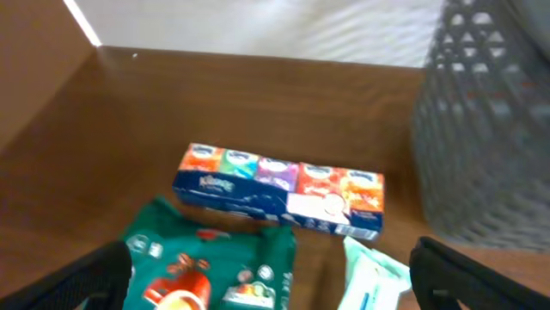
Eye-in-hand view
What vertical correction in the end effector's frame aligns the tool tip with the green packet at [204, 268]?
157 millimetres down.
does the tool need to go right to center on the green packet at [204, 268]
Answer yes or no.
No.
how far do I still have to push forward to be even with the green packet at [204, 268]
135 millimetres.
